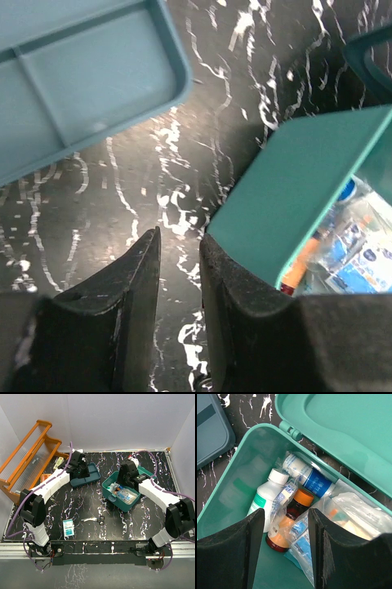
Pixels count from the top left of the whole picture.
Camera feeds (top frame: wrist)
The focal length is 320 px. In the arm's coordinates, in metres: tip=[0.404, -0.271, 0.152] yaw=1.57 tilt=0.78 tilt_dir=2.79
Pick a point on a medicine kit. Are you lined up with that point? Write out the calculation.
Medicine kit: at (311, 188)
Going straight down, the gripper lands at: (131, 198)
Error right in the picture ~ 0.097 m
Error up in the picture ~ 0.017 m
Picture right, in the arm's axes = (cos(yaw), sin(yaw)) = (cos(1.57), sin(1.57)) = (0.001, 1.000)
Picture up, in the arm's axes = (-sin(yaw), cos(yaw)) = (-1.000, 0.001)
Move = error right * picture right + error up * picture up = 0.097 * (0.001, 1.000) + 0.017 * (-1.000, 0.001) = (-0.017, 0.097) m
Target = tip + move = (0.404, -0.271) + (-0.017, 0.097) = (0.387, -0.174) m
Length of the move = sqrt((-0.017)**2 + 0.097**2) = 0.098 m
Lined up (within 0.02 m)? 0.098 >= 0.02, so no
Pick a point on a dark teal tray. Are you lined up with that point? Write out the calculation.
Dark teal tray: at (50, 81)
Going straight down, the gripper lands at: (131, 198)
Error right in the picture ~ -0.059 m
Error up in the picture ~ 0.091 m
Picture right, in the arm's axes = (cos(yaw), sin(yaw)) = (cos(1.57), sin(1.57)) = (0.001, 1.000)
Picture up, in the arm's axes = (-sin(yaw), cos(yaw)) = (-1.000, 0.001)
Move = error right * picture right + error up * picture up = -0.059 * (0.001, 1.000) + 0.091 * (-1.000, 0.001) = (-0.091, -0.059) m
Target = tip + move = (0.404, -0.271) + (-0.091, -0.059) = (0.313, -0.330) m
Length of the move = sqrt((-0.091)**2 + (-0.059)**2) = 0.108 m
Lined up (within 0.02 m)? 0.108 >= 0.02, so no
